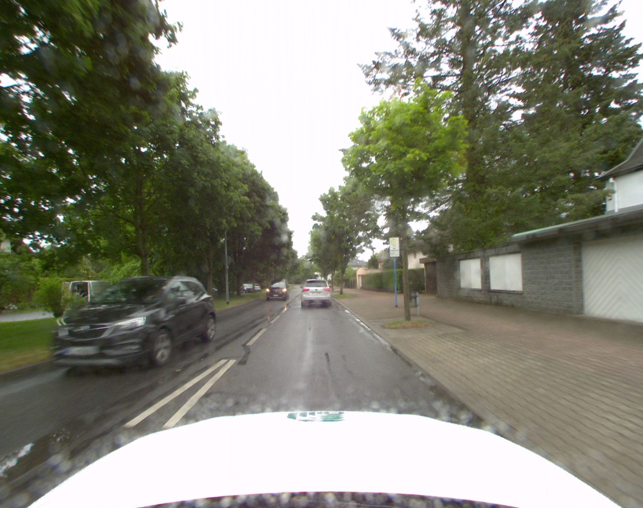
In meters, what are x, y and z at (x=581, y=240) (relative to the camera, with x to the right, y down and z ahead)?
(7.32, -0.36, 10.20)

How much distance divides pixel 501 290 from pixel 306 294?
9809 mm

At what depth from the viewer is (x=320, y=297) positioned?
19498mm

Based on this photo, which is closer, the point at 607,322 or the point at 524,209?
the point at 607,322

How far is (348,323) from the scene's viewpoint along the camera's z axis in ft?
39.3

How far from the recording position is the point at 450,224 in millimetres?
16773

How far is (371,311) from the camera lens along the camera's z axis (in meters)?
15.7

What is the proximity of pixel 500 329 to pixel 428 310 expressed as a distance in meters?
5.36

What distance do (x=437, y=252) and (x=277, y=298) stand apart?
15103mm

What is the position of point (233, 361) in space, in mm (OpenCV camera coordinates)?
(-1634, 1972, 6313)

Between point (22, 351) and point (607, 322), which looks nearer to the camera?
point (22, 351)

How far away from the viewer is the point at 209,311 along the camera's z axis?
8.63 meters

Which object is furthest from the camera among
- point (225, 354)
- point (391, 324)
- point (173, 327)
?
point (391, 324)

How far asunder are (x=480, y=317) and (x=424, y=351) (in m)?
5.04

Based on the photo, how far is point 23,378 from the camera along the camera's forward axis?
5444 mm

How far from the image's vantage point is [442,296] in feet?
66.5

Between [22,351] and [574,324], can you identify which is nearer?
[22,351]

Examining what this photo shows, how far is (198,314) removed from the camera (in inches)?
311

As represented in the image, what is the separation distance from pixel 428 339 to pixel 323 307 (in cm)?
1126

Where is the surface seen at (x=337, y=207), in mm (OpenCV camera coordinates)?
(1571, -4689, 36823)

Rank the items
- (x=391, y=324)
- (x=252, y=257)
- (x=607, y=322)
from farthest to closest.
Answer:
(x=252, y=257) → (x=391, y=324) → (x=607, y=322)

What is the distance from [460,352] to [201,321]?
5571 mm

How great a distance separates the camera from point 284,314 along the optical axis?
15.5 metres
